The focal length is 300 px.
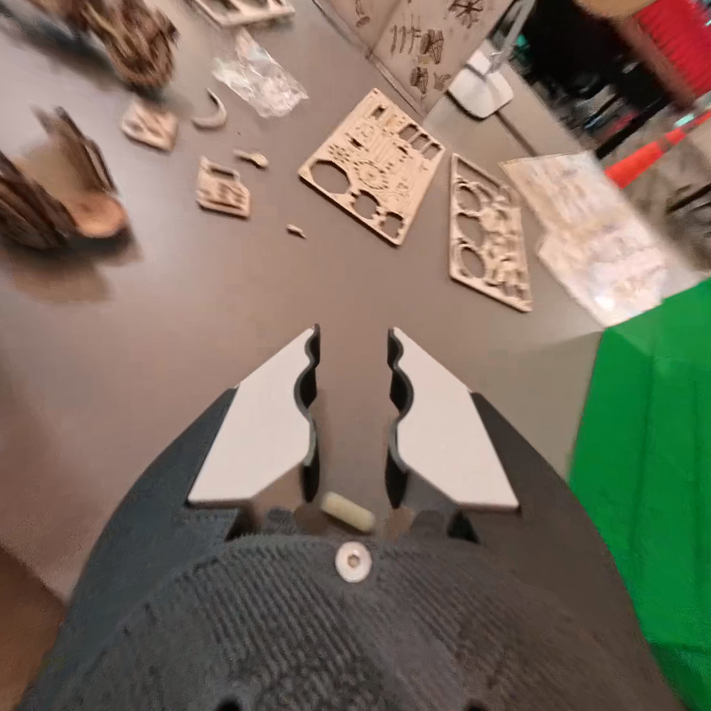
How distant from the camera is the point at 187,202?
177 mm

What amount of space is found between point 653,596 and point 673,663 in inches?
0.94

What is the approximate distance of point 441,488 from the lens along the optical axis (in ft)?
0.215

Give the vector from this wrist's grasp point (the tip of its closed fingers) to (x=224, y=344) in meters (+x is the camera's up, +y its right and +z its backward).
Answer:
(-0.009, -0.070, -0.007)

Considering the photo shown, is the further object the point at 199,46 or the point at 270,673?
the point at 199,46

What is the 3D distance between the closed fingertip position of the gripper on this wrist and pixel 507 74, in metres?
0.582

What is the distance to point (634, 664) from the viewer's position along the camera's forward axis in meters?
0.043

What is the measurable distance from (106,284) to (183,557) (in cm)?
14.8

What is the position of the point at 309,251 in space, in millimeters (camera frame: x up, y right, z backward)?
(70, -31, -202)

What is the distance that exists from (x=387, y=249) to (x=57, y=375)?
0.207 m

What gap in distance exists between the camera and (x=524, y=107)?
1.475ft

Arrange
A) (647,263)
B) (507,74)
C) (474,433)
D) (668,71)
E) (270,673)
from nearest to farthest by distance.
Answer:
(270,673) → (474,433) → (647,263) → (507,74) → (668,71)

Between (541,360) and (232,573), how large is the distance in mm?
285

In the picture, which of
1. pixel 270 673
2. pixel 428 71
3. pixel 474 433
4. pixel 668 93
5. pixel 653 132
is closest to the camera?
pixel 270 673

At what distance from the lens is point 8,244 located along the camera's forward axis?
135 millimetres

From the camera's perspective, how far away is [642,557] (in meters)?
0.153

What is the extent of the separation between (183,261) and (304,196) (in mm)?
99

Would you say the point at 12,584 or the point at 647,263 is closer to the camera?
the point at 12,584

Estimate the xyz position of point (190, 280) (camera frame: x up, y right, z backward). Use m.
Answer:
(0.041, -0.090, -0.163)

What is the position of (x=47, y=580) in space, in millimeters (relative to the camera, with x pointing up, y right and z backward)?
(-81, -111, -107)

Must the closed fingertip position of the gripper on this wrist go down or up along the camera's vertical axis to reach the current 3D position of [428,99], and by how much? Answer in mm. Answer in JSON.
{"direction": "up", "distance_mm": 251}

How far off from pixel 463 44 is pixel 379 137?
12.6 cm

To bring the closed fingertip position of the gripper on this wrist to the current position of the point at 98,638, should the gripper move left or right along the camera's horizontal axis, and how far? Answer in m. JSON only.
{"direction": "left", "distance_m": 0.039}

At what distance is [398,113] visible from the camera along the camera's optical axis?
0.296 metres

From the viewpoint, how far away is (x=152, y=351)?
0.145m

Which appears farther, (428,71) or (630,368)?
(428,71)

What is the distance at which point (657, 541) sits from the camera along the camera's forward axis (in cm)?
15.2
